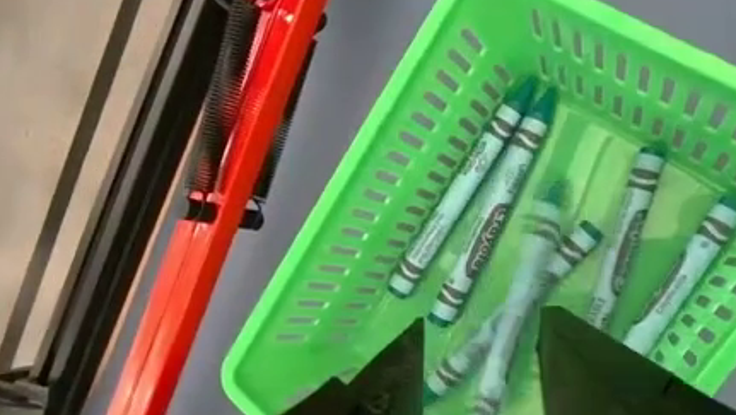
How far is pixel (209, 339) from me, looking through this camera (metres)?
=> 0.255 m
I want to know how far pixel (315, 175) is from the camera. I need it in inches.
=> 9.3 in
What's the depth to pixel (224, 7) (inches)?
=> 8.3 in
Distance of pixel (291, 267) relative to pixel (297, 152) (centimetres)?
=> 8.2 cm
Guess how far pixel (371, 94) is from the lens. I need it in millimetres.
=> 228 mm
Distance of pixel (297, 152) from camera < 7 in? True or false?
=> False
